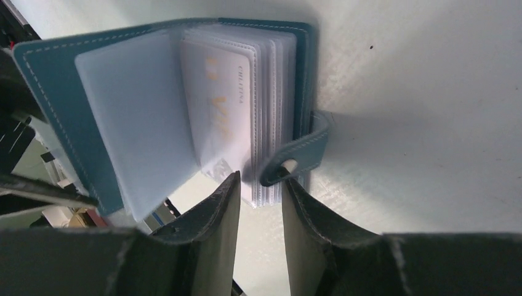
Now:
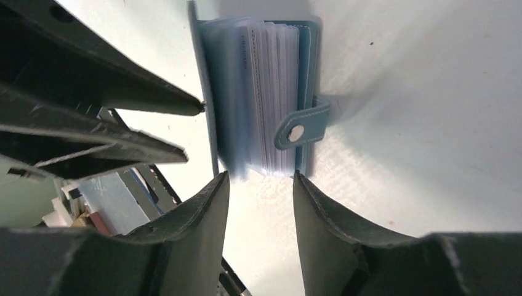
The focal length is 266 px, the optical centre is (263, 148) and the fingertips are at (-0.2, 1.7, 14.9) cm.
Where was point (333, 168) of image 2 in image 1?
[329, 185]
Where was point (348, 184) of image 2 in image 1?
[345, 204]
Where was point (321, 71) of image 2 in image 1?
[317, 81]
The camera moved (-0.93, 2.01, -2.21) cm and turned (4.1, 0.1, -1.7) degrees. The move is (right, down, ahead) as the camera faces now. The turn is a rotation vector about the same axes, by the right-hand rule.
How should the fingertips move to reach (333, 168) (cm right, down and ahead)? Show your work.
In image 1: (329, 185)
Lens distortion: small
Corrected for the turn = (329, 185) rotated by (-4.1, -0.1, 1.7) degrees = (328, 207)
Shift in y = 207 - 168 = 39 px
Pixels from centre = 207 - 148 = 59 px
Depth = (focal length * move down - pixels from centre * move ahead) / shift = (266 * 2.01 - 59 * (-2.21)) / 39 = (534.66 - (-130.39)) / 39 = 665.05 / 39 = 17.1 cm
Right of the camera = (x - centre x) * depth / focal length = (333 - 263) * 17.1 / 266 = 4.5 cm
Down from the camera = (y - centre y) * depth / focal length = (168 - 148) * 17.1 / 266 = 1.3 cm
From the fingertips = (right, down, depth) - fingertips = (4.5, 1.3, 17.1) - (-0.2, 1.7, 14.9) = (4.7, -0.4, 2.2) cm
Would closing now pinch that exact spot? no
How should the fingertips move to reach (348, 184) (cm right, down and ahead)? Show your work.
In image 1: (345, 204)
Lens distortion: small
Corrected for the turn = (345, 204) rotated by (-4.1, -0.1, 1.7) degrees = (344, 227)
Shift in y = 227 - 184 = 43 px
Pixels from centre = 227 - 148 = 79 px
Depth = (focal length * move down - pixels from centre * move ahead) / shift = (266 * 2.01 - 79 * (-2.21)) / 43 = (534.66 - (-174.59)) / 43 = 709.25 / 43 = 16.5 cm
Right of the camera = (x - centre x) * depth / focal length = (348 - 263) * 16.5 / 266 = 5.3 cm
Down from the camera = (y - centre y) * depth / focal length = (184 - 148) * 16.5 / 266 = 2.2 cm
From the fingertips = (right, down, depth) - fingertips = (5.3, 2.2, 16.5) - (-0.2, 1.7, 14.9) = (5.5, 0.5, 1.6) cm
Would closing now pinch that exact spot? no
